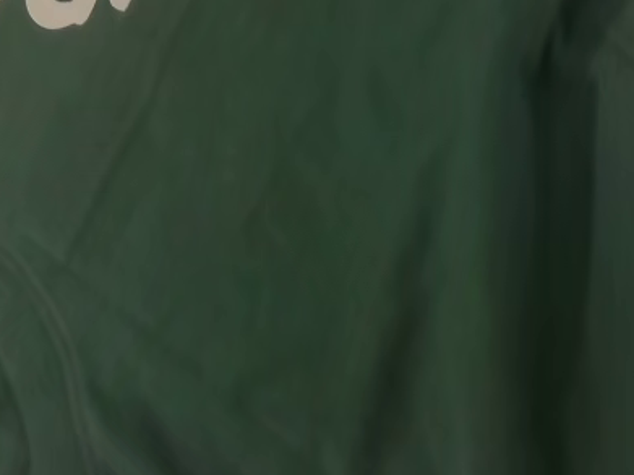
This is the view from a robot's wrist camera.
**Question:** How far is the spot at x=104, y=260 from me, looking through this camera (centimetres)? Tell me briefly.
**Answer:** The depth at the spot at x=104, y=260 is 27.3 cm.

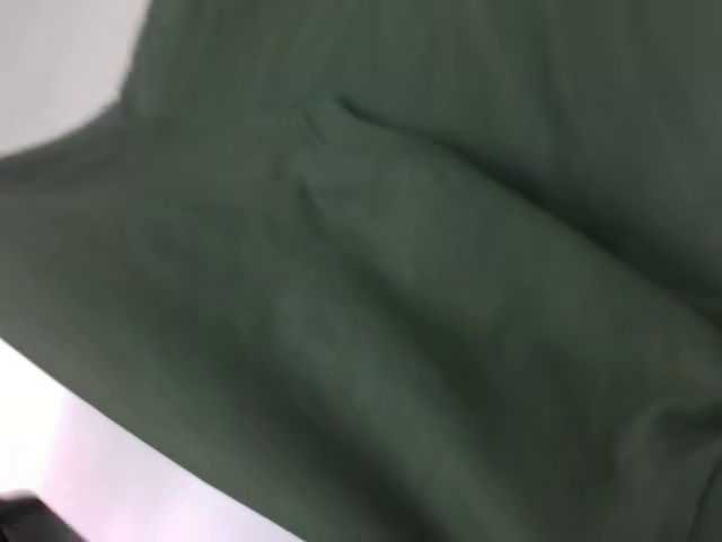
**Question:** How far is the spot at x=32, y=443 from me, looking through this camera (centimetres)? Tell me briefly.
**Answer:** The depth at the spot at x=32, y=443 is 52.2 cm.

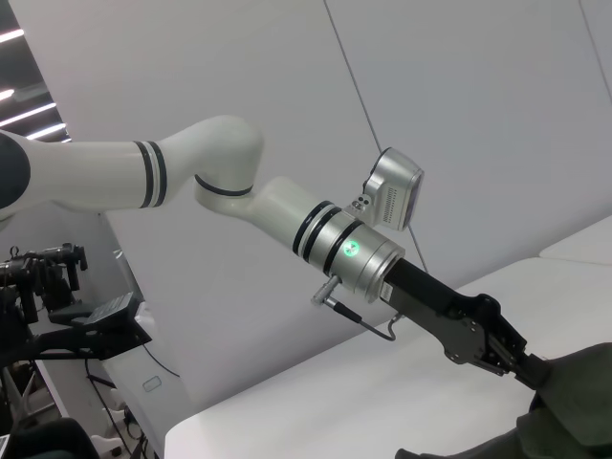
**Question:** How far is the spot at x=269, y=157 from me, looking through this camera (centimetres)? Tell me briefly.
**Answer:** The depth at the spot at x=269, y=157 is 83.5 cm.

